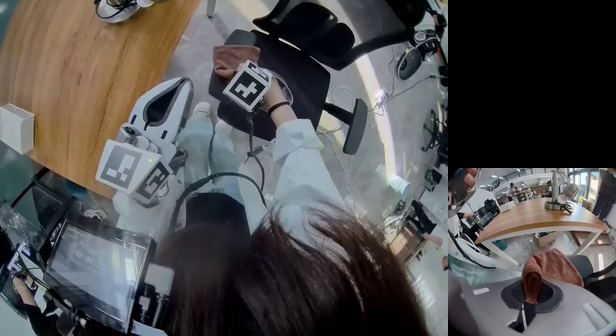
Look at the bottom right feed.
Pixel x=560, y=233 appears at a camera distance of 109.3 cm.
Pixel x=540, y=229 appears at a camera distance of 22.8 cm.
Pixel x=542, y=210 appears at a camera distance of 23.3 cm.
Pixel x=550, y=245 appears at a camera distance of 99.9 cm.
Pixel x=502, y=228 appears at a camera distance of 23.0 cm.
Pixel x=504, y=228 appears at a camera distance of 22.5 cm.
